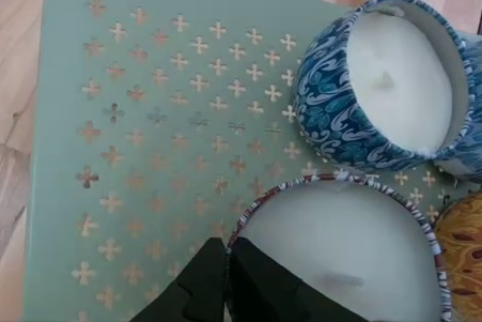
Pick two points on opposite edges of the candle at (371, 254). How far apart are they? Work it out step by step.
Actual span ≈ 6.0 cm
Endpoints: (278, 194), (440, 299)
Apparent span = √((440 − 278)² + (299 − 194)²) = 193 px
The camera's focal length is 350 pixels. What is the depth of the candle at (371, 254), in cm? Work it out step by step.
Distance from the camera = focal length × actual span / apparent span = 350 × 6.0 / 193 = 10.9 cm
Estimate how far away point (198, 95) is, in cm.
14.3
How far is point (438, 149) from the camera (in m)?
0.13
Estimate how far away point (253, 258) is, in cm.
8.8
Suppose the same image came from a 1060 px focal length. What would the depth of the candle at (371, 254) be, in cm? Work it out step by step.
Distance from the camera = focal length × actual span / apparent span = 1060 × 6.0 / 193 = 33.0 cm
